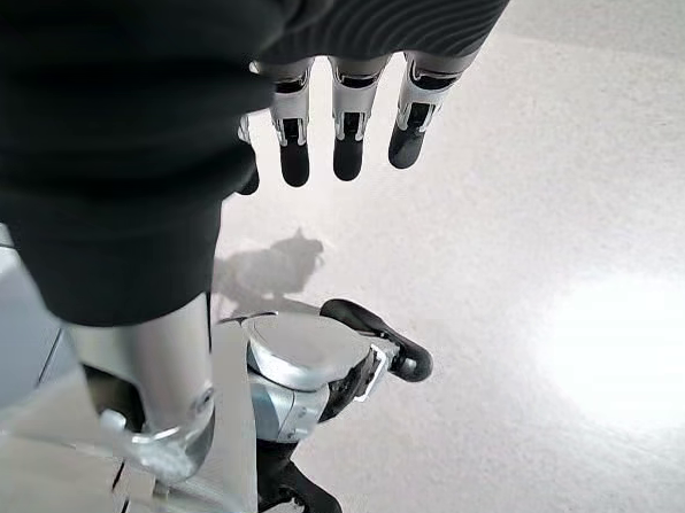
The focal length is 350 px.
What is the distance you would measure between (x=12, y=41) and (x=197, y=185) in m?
0.025

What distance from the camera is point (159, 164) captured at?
48 mm

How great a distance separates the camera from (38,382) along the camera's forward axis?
554mm

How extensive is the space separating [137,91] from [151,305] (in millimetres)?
33

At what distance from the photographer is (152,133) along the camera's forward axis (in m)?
0.044

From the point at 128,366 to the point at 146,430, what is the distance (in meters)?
0.018

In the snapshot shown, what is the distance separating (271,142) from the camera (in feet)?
2.469

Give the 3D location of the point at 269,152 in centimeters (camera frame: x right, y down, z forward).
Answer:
(-15.7, -22.3, 75.0)

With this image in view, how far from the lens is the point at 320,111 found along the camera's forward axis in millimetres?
730

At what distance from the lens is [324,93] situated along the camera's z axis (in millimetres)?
737

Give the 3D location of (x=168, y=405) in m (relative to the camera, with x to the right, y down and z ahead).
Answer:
(-0.034, 0.029, 0.068)

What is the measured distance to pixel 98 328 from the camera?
5.6 centimetres

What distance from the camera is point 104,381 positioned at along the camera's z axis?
0.062 metres

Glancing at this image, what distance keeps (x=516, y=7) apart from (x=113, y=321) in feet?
2.668

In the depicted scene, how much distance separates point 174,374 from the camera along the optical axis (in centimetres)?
6.6

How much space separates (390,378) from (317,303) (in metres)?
0.181

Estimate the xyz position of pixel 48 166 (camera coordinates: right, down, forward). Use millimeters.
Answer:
(-37, -11, 43)
